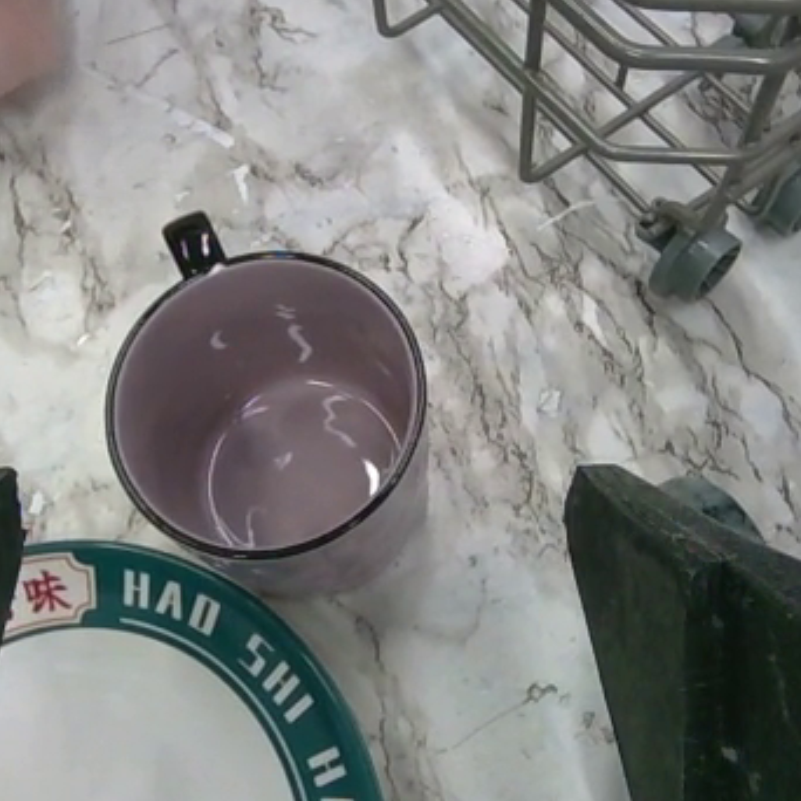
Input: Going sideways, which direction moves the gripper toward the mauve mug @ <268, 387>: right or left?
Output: left
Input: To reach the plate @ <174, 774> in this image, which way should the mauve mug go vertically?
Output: down
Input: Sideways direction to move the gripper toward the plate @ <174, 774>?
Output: left
